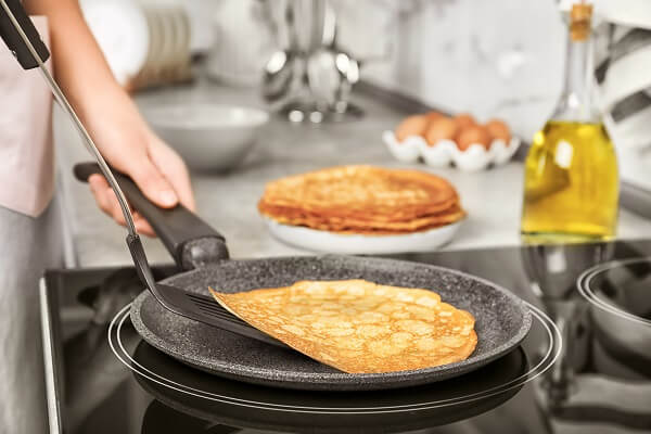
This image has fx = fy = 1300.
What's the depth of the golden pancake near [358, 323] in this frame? 86.0 cm
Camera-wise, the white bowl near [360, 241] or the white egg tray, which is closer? The white bowl
